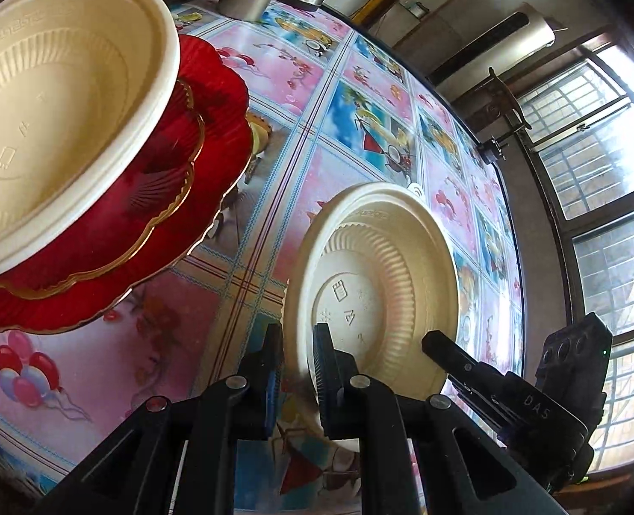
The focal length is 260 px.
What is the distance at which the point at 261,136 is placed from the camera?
0.18 meters

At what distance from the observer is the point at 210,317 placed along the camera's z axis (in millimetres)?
127

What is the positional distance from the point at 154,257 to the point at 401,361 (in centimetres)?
16.8

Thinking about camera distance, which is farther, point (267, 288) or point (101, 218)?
point (267, 288)

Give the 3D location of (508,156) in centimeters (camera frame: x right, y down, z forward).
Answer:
(125.5, -65.0, 128.2)

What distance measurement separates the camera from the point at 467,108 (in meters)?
1.31

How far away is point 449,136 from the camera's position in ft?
1.46

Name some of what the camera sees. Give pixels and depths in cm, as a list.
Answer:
- red plates [173,188]: 10.9 cm
- cream bowl [378,282]: 17.9 cm

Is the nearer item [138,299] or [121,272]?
[121,272]

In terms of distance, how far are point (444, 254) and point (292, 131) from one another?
0.15 m

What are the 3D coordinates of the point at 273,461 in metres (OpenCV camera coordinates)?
(-0.023, 0.119, 0.118)

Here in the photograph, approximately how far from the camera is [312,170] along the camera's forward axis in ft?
0.65

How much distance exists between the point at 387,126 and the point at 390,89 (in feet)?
0.42

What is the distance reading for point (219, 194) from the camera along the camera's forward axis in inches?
4.03

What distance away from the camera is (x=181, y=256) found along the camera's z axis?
0.273 feet

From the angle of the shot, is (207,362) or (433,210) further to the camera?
(433,210)

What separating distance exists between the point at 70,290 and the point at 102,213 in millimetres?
52

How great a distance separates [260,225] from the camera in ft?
0.52
